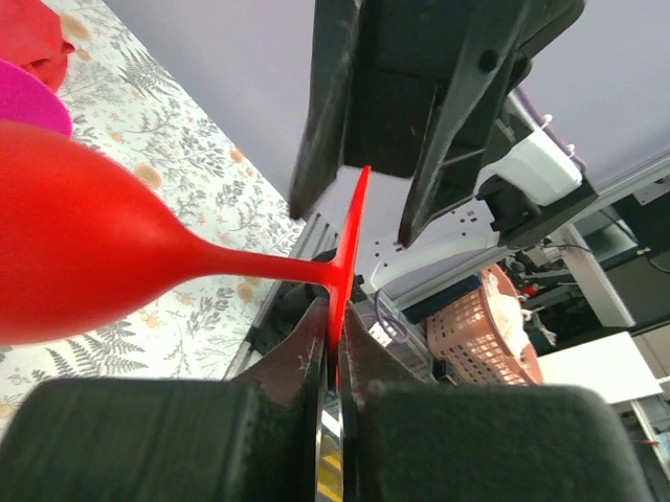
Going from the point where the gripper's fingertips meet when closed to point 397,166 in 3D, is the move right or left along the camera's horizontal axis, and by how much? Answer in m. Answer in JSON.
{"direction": "right", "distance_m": 0.035}

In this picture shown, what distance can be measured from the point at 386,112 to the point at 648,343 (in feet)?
15.615

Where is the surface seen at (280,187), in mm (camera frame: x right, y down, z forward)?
(-124, -149, 880)

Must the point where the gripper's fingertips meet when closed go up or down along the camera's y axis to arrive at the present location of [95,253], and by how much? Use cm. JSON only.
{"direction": "up", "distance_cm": 1.9}

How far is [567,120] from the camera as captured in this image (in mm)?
709

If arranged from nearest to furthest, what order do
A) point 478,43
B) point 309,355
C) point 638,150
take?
1. point 309,355
2. point 478,43
3. point 638,150

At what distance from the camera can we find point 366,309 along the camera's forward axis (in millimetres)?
794

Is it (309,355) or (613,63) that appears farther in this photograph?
(613,63)

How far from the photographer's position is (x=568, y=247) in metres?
1.002

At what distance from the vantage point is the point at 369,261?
21.78 inches

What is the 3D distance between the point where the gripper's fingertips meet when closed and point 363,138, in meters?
0.102

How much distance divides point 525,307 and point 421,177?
1.445m

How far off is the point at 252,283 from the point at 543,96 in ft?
1.921

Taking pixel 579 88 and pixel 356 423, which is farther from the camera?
pixel 579 88

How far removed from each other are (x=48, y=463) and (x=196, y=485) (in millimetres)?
11

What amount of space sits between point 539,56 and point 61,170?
0.749 meters

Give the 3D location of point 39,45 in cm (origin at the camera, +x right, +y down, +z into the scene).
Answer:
(-36.2, -25.6, 48.9)

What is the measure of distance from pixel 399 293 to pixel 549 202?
517 millimetres

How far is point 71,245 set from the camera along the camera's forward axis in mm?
117

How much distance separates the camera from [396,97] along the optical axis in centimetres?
19.7

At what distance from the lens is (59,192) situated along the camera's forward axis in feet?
0.382

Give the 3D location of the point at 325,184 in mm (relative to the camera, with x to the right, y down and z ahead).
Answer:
(-5, -32, 180)

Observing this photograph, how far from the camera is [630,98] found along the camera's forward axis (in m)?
0.672

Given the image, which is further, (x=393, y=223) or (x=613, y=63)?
(x=393, y=223)

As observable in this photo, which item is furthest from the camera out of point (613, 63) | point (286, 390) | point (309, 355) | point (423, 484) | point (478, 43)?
point (613, 63)

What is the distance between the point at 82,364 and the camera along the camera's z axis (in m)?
0.380

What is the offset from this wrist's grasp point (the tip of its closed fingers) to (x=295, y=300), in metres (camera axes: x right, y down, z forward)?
(-0.057, 0.046, 0.451)
